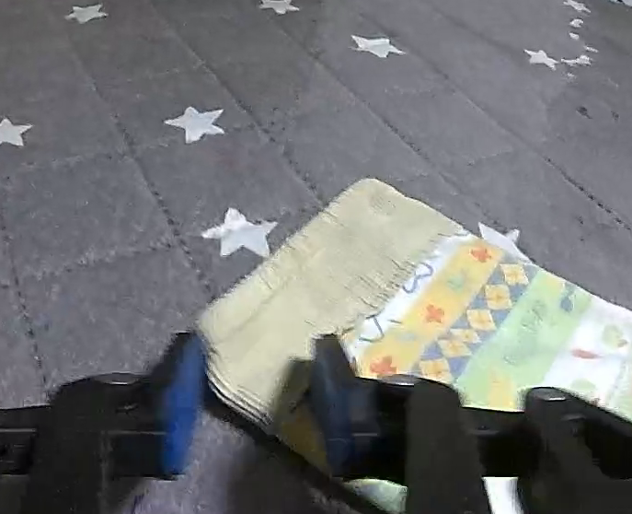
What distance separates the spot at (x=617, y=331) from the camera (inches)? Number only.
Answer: 7.8
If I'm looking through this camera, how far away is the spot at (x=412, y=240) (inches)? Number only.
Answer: 8.4
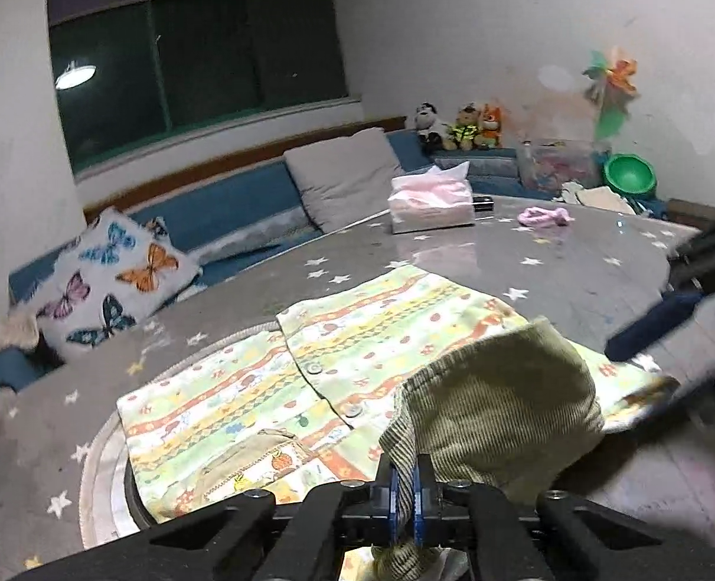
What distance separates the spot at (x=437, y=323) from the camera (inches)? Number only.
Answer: 14.4
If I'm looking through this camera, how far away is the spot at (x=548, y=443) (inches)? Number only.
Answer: 6.1
